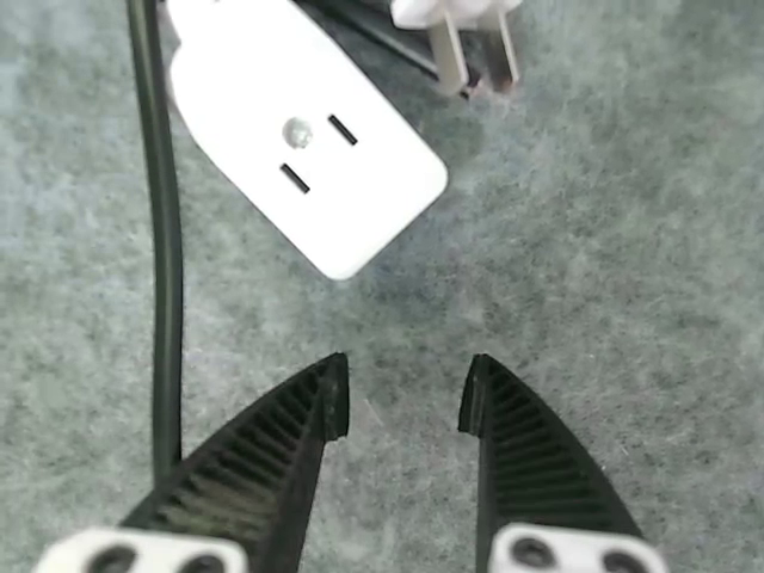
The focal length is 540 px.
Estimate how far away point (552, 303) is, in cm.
12.9
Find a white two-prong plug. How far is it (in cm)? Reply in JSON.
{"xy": [438, 17], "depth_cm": 10.0}
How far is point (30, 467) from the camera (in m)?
0.13
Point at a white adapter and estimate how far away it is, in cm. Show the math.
Pixel: (271, 98)
Edge pixels: (223, 173), (347, 57)
Apparent size = √((347 - 223)² + (173 - 57)²) = 170 px
Physical size ≈ 3.0 cm
Distance = focal length × physical size / apparent size = 540 × 3.0 / 170 = 9.5 cm
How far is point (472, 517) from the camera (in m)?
0.14
